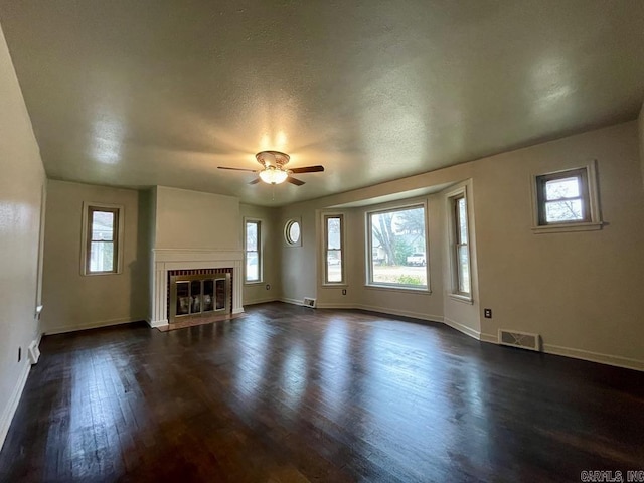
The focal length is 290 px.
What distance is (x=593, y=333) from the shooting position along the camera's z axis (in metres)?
3.12

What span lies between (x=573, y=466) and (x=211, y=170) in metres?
4.66

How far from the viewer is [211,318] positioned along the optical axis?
18.0 ft

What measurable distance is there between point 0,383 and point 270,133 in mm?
2862

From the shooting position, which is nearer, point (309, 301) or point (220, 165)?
point (220, 165)

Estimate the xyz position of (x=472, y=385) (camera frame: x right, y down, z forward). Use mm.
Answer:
(1372, 1317, 2607)

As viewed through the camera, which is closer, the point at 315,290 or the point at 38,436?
the point at 38,436

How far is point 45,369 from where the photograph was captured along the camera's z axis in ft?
10.1

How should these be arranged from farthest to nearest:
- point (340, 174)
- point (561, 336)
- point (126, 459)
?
1. point (340, 174)
2. point (561, 336)
3. point (126, 459)

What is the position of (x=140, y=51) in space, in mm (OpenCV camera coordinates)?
(-1139, -1189, 1793)

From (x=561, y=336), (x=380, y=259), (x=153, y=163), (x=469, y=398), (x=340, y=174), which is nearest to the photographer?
(x=469, y=398)

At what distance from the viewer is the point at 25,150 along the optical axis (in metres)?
2.53

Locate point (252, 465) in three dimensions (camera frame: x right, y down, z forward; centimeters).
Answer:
(-41, 130, 166)

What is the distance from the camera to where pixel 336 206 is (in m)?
6.27

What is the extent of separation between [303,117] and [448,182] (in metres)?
2.72

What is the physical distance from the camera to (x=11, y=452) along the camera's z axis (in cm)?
177

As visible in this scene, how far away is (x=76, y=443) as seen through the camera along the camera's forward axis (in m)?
1.86

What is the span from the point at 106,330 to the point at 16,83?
159 inches

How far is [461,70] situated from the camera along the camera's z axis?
205 centimetres

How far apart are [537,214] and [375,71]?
2830 mm

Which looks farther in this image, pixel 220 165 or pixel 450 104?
pixel 220 165

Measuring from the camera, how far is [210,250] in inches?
225

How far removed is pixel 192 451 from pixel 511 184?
427 centimetres
